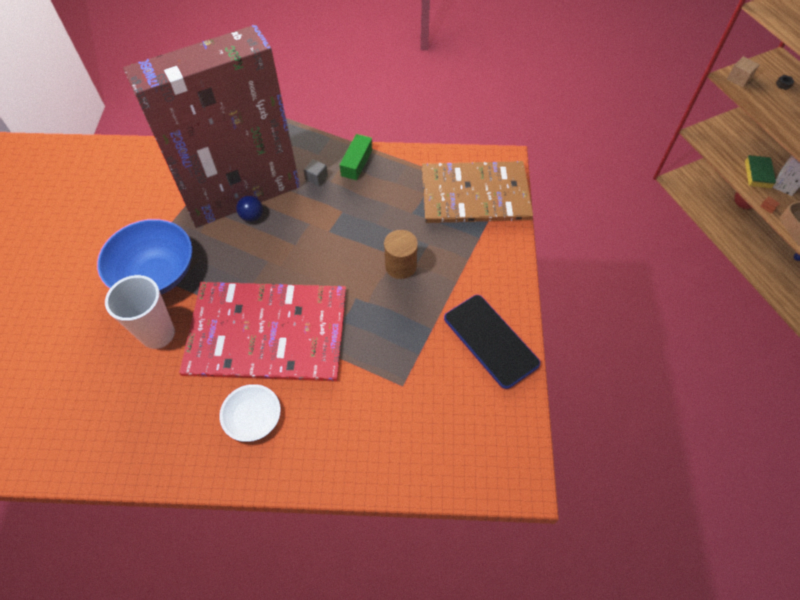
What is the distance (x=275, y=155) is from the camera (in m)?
1.020

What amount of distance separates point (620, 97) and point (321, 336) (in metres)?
2.026

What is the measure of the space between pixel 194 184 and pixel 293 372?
0.334m

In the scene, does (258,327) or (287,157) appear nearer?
(258,327)

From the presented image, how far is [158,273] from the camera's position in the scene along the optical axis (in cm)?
101.0

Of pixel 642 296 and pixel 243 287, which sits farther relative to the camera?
pixel 642 296

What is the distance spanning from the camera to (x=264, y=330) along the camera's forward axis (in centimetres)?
94.9

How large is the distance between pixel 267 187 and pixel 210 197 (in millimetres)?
96

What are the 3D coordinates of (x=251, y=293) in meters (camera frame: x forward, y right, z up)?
(0.982, -0.228, 0.010)

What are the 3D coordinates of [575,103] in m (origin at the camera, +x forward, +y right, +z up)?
(2.485, 0.683, 0.764)

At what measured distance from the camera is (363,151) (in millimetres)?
1110

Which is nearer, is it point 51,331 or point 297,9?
point 51,331

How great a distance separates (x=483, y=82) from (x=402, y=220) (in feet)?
5.536

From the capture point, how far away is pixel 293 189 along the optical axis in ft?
3.615

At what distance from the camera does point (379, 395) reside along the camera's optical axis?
906 mm

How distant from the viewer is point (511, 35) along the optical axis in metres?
2.700

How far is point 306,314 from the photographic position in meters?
0.963
